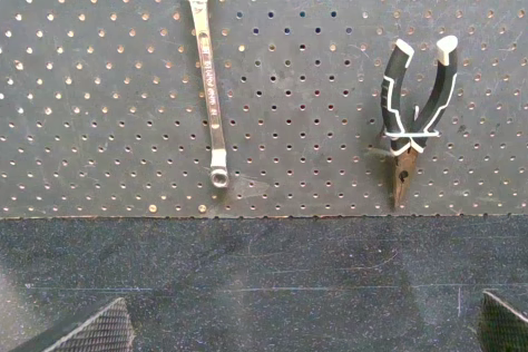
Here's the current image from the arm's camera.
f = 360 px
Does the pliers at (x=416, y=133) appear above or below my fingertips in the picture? above
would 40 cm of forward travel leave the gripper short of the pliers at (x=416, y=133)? nope
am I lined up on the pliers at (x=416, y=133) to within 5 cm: nope
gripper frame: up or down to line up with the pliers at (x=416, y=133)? down
